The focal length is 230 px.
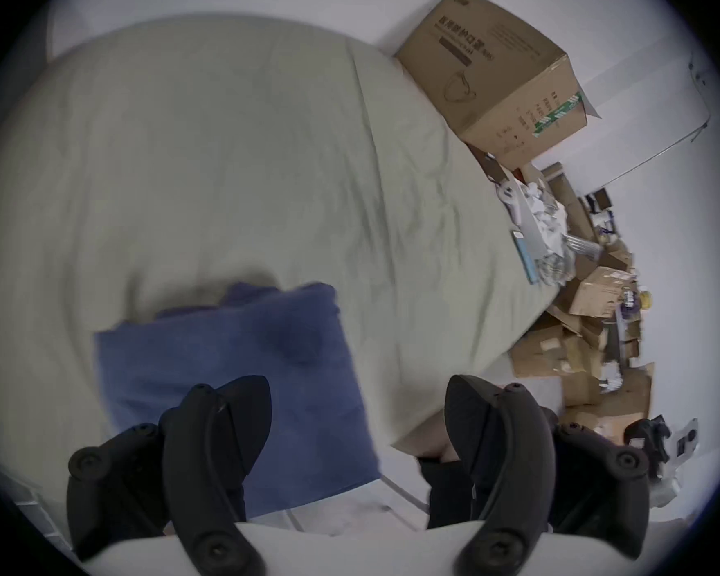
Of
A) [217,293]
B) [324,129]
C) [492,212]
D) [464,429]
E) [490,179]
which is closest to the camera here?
[464,429]

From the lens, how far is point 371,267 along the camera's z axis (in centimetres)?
28.8

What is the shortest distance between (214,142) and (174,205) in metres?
0.105

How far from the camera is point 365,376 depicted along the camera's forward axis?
0.804ft

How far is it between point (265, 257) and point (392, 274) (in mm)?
160

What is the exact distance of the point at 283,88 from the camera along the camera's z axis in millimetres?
302

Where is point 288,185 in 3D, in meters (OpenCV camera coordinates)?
(-0.089, -0.126, 0.261)

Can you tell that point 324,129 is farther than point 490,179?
No

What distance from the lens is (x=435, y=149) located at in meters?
0.484

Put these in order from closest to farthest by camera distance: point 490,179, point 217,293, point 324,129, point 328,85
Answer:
point 217,293 → point 324,129 → point 328,85 → point 490,179

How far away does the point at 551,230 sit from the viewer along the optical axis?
655 mm

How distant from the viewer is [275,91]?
0.960ft

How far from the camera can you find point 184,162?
19.9cm

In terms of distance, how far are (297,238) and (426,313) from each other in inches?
7.72

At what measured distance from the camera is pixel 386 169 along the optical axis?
1.178ft

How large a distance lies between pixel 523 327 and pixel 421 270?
0.348 meters

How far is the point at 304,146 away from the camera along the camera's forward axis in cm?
28.8

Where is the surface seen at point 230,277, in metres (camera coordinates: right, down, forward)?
(-0.127, -0.010, 0.206)

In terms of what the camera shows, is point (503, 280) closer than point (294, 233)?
No

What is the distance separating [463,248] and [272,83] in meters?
0.477

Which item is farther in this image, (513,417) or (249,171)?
(249,171)

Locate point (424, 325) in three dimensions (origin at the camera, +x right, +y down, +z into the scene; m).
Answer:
(0.087, 0.050, 0.304)

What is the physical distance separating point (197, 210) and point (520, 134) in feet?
3.279
